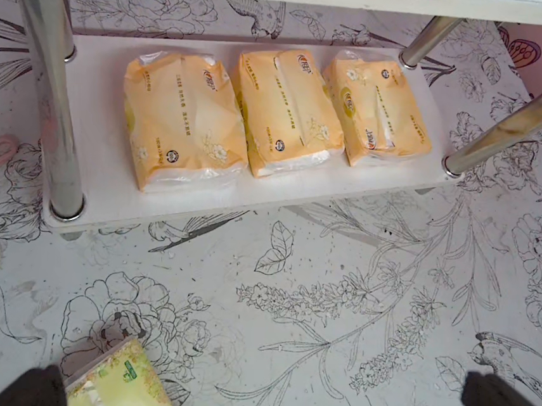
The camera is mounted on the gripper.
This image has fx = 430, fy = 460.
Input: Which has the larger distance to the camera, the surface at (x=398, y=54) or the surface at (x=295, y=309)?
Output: the surface at (x=398, y=54)
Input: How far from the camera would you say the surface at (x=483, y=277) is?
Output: 591mm
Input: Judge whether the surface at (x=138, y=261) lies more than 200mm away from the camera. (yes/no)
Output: yes
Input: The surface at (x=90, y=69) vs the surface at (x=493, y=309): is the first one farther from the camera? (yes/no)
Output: no
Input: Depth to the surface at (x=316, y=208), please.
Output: 538mm
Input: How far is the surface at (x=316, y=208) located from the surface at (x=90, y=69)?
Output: 299mm
